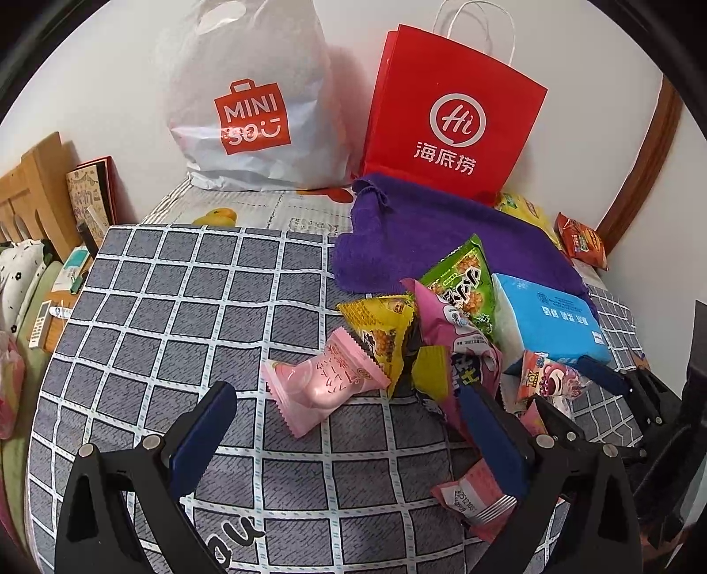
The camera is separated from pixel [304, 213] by 32.0 centimetres.
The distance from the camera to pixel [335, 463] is 14.8 centimetres.
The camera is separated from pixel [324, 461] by 14.7 centimetres.
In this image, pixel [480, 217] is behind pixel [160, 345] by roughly 21.5 centimetres.
